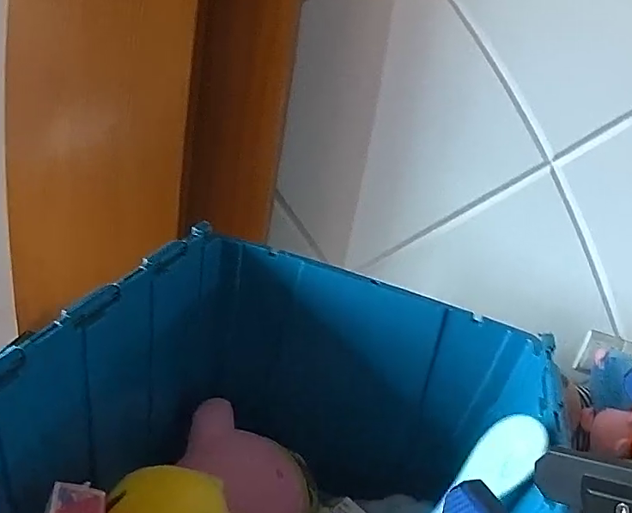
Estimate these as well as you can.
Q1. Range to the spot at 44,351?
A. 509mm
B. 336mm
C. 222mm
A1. B

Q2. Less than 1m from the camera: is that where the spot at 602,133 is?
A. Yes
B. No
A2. A

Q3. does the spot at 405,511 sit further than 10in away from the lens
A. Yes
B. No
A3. A

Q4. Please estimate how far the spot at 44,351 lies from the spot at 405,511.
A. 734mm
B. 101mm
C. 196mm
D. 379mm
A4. D

